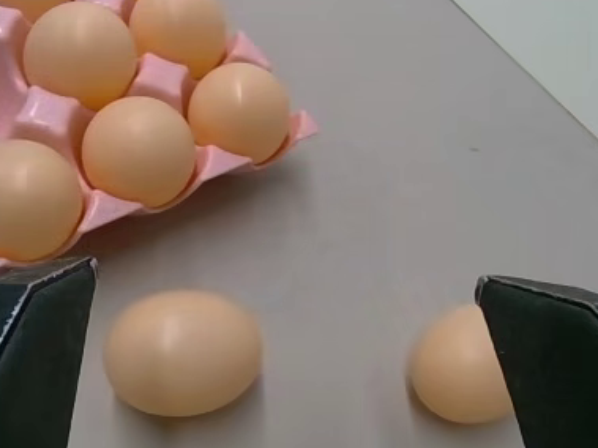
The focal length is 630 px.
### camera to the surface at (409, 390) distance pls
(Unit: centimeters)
I'd say 21.7 cm.

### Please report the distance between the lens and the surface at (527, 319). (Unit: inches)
Estimated at 3.6 in.

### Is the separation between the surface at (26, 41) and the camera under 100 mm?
no

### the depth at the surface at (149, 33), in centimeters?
Looks like 24.3 cm.

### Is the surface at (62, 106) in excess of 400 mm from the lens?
no

